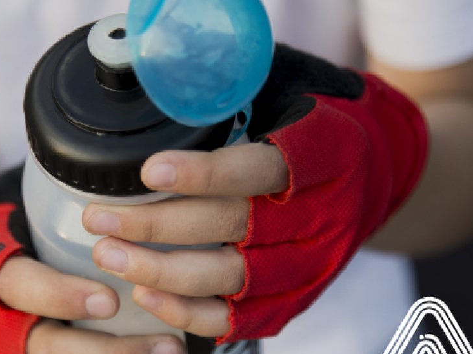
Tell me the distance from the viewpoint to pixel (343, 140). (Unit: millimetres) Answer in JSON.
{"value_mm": 417}
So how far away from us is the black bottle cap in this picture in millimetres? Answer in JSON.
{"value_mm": 366}
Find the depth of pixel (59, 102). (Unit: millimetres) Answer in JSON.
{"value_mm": 373}
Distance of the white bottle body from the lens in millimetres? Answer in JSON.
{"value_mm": 396}
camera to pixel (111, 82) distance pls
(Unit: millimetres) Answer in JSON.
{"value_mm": 367}
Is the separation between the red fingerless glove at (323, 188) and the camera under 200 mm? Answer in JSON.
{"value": false}
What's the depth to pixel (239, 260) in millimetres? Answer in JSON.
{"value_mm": 406}
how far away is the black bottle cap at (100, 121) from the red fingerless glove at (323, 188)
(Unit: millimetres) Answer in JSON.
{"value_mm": 91}
